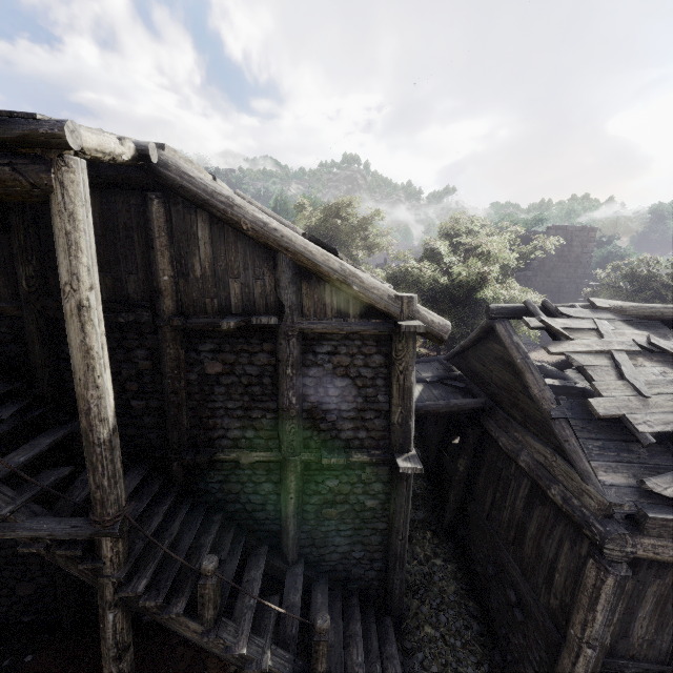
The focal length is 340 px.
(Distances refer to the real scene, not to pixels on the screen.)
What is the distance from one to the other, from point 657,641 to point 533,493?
2.81m

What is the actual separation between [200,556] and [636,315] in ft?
39.6

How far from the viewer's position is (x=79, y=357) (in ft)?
14.9

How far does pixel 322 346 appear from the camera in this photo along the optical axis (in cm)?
700

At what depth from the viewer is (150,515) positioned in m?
6.44

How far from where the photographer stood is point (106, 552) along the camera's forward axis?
5.14m

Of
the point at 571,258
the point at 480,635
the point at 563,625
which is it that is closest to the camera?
the point at 563,625

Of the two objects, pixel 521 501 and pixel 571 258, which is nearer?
pixel 521 501

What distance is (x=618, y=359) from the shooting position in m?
7.55

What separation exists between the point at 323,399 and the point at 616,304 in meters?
8.54

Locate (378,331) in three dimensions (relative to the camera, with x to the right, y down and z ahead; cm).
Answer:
(85, -10, 688)

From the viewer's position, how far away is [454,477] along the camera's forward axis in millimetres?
10617

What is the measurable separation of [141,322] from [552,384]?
1286cm

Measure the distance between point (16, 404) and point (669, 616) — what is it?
12.5 metres

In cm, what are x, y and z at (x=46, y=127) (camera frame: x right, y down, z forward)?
(-330, -238, 383)

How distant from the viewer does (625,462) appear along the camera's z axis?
6.41 m

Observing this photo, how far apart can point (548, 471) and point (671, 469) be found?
2029mm

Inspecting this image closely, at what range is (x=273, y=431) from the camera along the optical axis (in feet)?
23.8

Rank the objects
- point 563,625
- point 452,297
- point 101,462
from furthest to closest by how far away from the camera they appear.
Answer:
point 452,297
point 563,625
point 101,462

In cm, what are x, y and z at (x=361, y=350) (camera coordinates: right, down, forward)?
(52, 30, 705)

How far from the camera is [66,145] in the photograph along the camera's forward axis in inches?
156

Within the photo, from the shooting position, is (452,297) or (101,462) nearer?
(101,462)

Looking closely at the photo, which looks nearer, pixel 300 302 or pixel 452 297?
pixel 300 302
